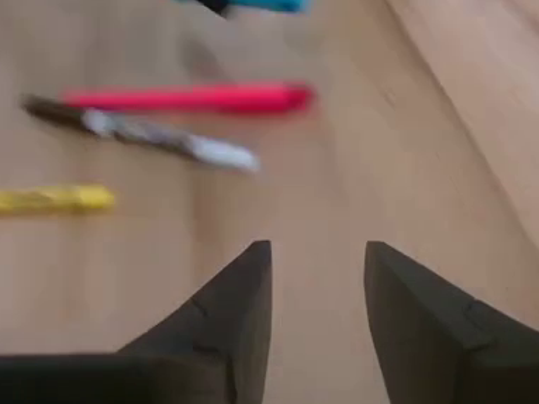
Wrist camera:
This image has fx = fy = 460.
Check the wrist cam and decide if the hand goes up or down to aim at the pink marker at (259,97).
Options: down | up
up
Tell me the sideways distance I'd have to cover to line up with the pink marker at (259,97).
Options: 2 centimetres to the right | 2 centimetres to the left
2 centimetres to the left
Please estimate how far the pink marker at (259,97) lies ahead of the gripper tips along its pointing axis.
Options: 26 centimetres | 14 centimetres
14 centimetres
